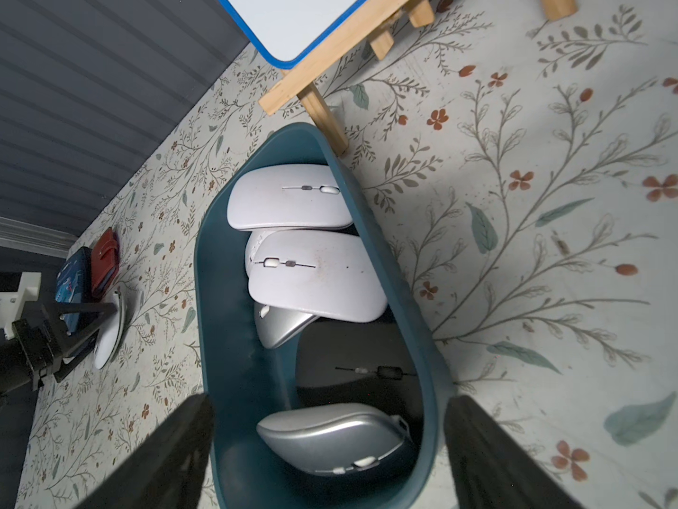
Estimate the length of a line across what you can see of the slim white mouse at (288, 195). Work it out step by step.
Real span ≈ 5.2 cm
Edge pixels: (288, 164), (289, 227)
Span in the image = √((289 - 288)² + (227 - 164)²) = 63 px
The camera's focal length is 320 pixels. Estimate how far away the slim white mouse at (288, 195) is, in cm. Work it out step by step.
Depth = focal length · real span / span in the image = 320 · 5.2 / 63 = 26.4 cm
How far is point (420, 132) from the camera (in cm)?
25.7
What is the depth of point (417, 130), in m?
0.259
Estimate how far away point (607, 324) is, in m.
0.157
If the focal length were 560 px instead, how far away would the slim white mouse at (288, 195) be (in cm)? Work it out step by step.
Depth = focal length · real span / span in the image = 560 · 5.2 / 63 = 46.2 cm
